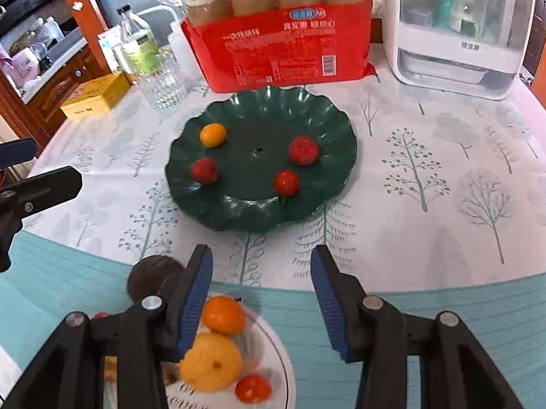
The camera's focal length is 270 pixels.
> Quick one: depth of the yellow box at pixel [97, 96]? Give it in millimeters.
It's about 498 mm away.
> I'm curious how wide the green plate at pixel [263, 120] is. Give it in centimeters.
Around 23.5 cm, I'd say.
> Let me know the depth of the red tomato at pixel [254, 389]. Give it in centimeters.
That's 16.8 cm.
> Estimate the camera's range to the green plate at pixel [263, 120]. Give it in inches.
14.9 in.
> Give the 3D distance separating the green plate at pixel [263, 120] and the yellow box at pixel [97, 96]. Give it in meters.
I get 0.400 m.
